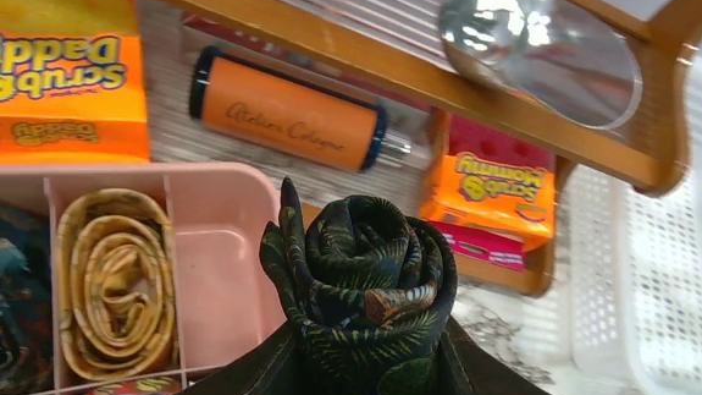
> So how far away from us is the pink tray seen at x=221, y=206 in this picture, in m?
0.323
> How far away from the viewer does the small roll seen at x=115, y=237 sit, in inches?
11.3
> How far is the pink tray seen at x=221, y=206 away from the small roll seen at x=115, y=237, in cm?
6.7
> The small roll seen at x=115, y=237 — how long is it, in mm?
108
